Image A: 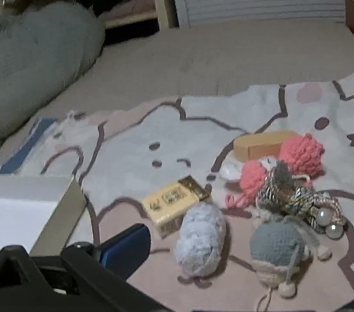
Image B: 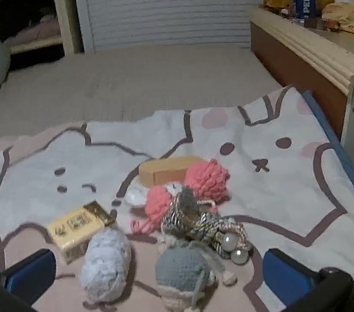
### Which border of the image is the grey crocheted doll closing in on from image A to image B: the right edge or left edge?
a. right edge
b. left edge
b

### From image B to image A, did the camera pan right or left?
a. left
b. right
a

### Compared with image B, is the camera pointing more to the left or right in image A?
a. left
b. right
a

